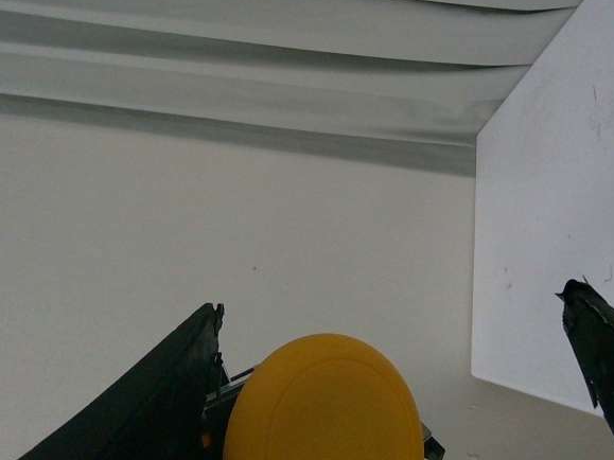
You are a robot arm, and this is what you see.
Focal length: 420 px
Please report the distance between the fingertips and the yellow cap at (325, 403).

The yellow cap at (325, 403) is 2.8 cm away.

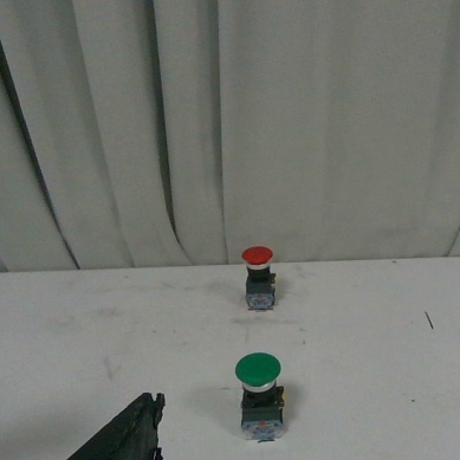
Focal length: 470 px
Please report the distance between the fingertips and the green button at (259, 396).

The green button at (259, 396) is 30.5 cm away.

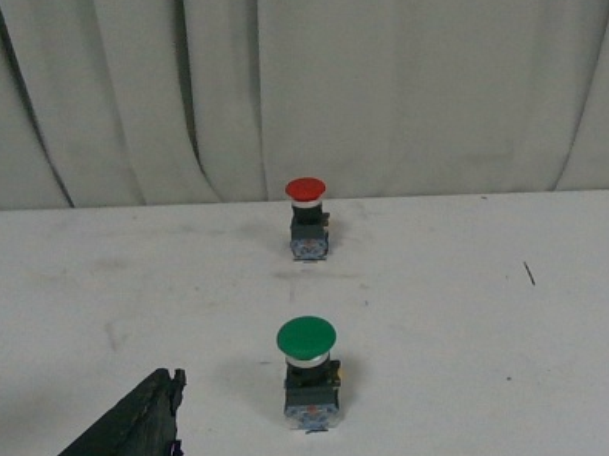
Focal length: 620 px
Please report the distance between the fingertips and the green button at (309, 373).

The green button at (309, 373) is 30.5 cm away.

